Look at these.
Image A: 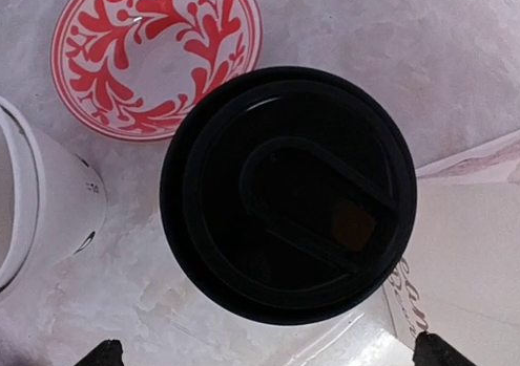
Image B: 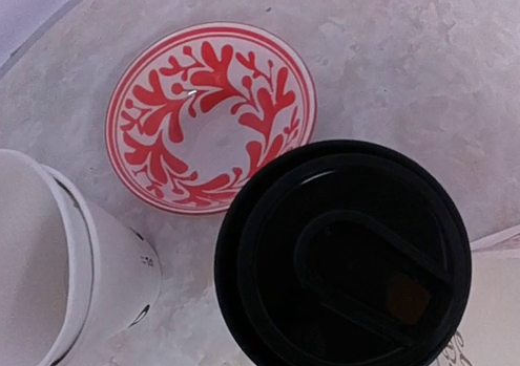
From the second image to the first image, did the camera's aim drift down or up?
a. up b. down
b. down
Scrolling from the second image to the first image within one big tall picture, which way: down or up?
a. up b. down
b. down
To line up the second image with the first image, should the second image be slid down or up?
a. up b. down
a. up
